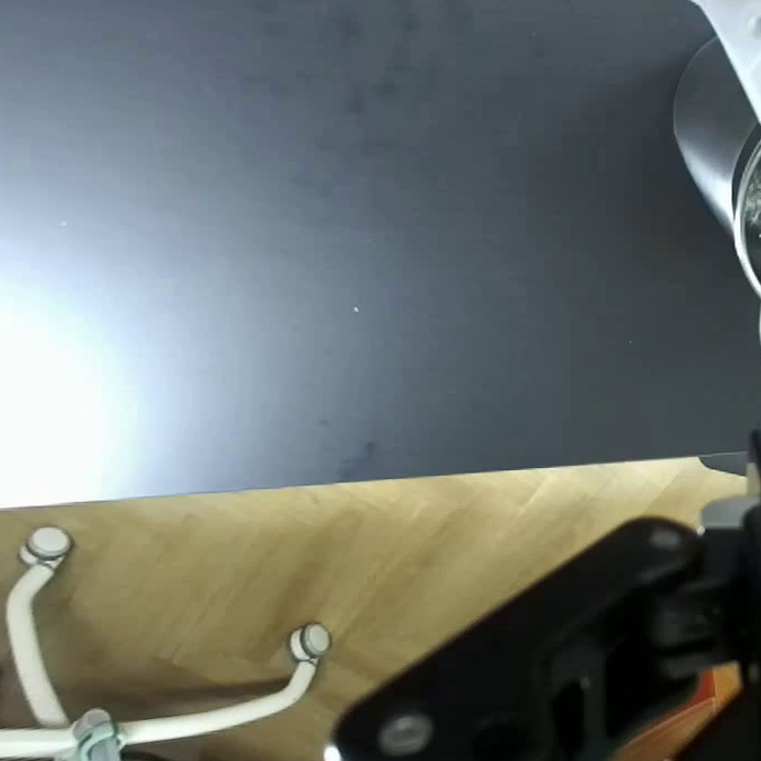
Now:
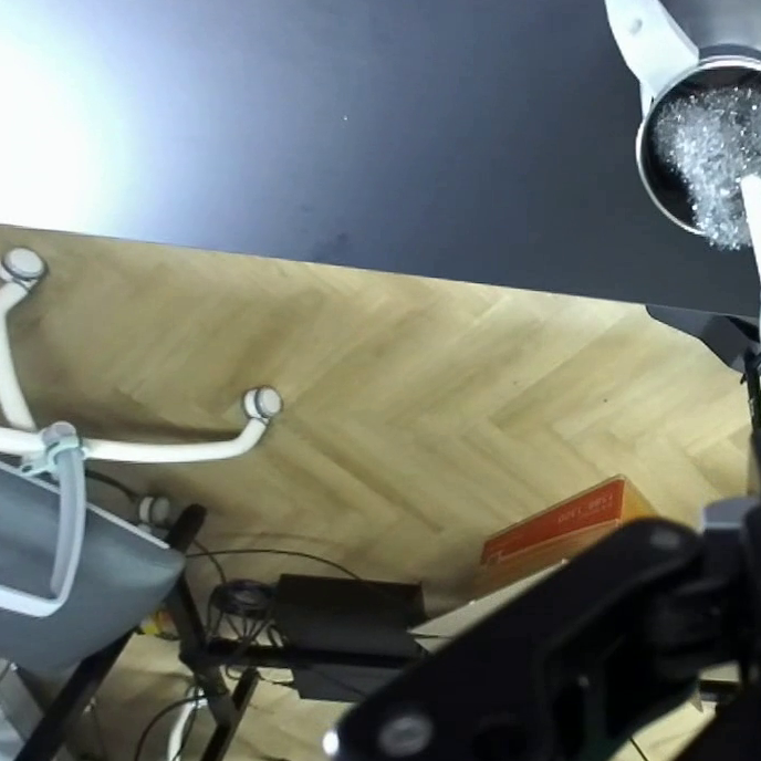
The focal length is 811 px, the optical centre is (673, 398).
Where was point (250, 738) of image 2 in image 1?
out of view
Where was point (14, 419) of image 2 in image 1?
[44, 716]
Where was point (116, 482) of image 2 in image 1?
[164, 760]
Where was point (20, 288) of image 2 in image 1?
[45, 569]
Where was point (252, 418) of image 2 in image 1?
[301, 661]
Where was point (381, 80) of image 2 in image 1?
[390, 257]
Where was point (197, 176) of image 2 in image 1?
[194, 410]
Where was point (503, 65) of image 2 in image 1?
[528, 211]
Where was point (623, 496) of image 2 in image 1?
hidden
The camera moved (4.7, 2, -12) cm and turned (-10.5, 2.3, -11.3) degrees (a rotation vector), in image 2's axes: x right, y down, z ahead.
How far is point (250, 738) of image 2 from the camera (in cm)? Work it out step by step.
Match in image 1: out of view, so can't triangulate
Estimated depth ≈ 254.2 cm
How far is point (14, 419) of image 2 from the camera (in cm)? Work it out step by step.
Match in image 1: (44, 716)
Lens distortion: small
With the camera's turn undone = (44, 716) rotated by (10.5, -2.3, 11.3) degrees = (-19, 434)
Disparity in x = -19 − 14 = -33 px
Pixels from centre = -19 − 673 = -692 px
Depth = (focal length × move right − pixels from centre × move ahead) ÷ disparity = (811 × 4.7 − (-692) × (-12)) ÷ (-33) = (3811.7 − 8304) ÷ (-33) = -4492.3 ÷ (-33) = 136.1 cm
